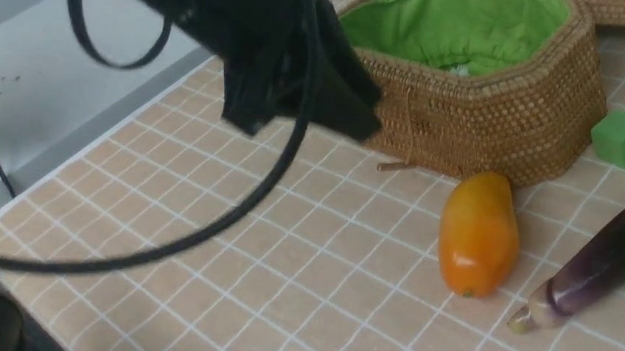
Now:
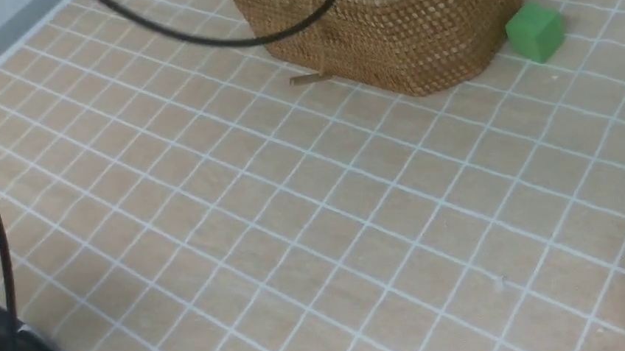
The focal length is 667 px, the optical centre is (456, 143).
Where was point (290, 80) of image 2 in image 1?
[378, 166]
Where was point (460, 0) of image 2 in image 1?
[549, 101]
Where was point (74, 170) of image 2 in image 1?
[163, 235]
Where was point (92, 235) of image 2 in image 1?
[171, 298]
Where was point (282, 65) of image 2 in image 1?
[370, 153]
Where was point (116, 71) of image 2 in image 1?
[215, 148]
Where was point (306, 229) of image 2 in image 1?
[378, 311]
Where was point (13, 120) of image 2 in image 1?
[114, 185]
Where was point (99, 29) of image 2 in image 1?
[204, 110]
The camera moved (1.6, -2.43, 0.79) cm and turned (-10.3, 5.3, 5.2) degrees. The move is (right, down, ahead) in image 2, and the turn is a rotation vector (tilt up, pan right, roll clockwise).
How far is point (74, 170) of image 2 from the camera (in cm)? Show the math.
In image 1: (163, 235)
Lens distortion: small
With the camera's turn undone = (163, 235) rotated by (10.3, -5.3, -5.2) degrees = (95, 146)
Parallax in y = 146 - 170 = -24 px
Pixels from centre = 146 - 143 = 3 px
Depth = (focal length * move down - pixels from centre * move ahead) / parallax = (667 * (-2.43) - 3 * 0.79) / (-24) = (-1620.81 - 2.37) / (-24) = -1623.18 / (-24) = 67.6 cm
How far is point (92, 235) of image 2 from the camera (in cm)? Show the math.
In image 1: (171, 298)
Lens distortion: small
With the camera's turn undone = (171, 298) rotated by (10.3, -5.3, -5.2) degrees = (115, 208)
Parallax in y = 208 - 235 = -27 px
Pixels from centre = 208 - 143 = 65 px
Depth = (focal length * move down - pixels from centre * move ahead) / parallax = (667 * (-2.43) - 65 * 0.79) / (-27) = (-1620.81 - 51.35) / (-27) = -1672.16 / (-27) = 61.9 cm
